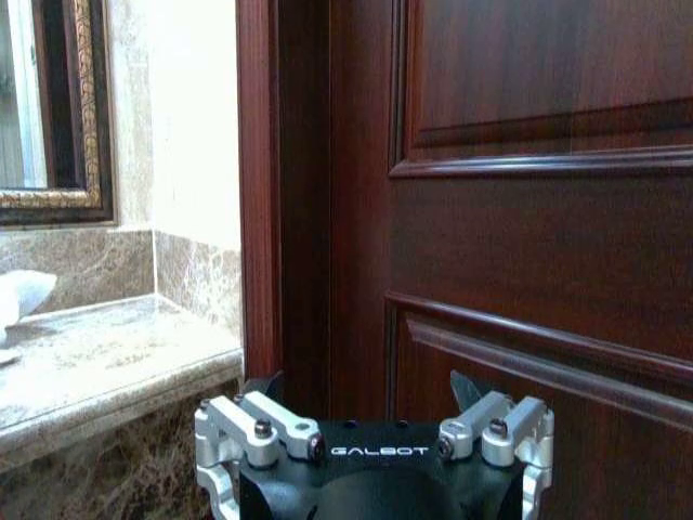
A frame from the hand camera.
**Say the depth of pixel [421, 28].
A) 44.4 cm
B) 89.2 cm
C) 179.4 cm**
A)

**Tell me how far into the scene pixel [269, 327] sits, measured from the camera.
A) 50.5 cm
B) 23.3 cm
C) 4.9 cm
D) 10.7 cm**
A)

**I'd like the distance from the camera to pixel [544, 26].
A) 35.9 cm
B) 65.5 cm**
A)

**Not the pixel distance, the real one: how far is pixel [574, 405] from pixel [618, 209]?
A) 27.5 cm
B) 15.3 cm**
B)

